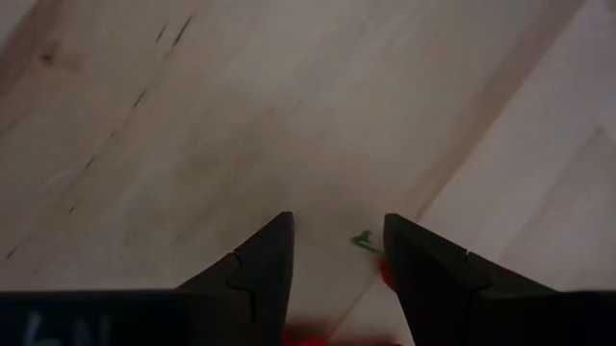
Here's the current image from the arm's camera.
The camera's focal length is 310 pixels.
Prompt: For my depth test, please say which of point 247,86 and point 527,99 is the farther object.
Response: point 527,99

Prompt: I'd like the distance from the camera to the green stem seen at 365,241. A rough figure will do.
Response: roughly 12 centimetres

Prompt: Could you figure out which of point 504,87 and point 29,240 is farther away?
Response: point 504,87

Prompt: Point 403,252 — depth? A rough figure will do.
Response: roughly 9 centimetres

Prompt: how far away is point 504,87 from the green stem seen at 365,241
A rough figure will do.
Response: roughly 9 centimetres

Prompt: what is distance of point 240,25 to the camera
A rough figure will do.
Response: roughly 10 centimetres

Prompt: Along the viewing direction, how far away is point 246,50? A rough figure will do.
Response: roughly 10 centimetres

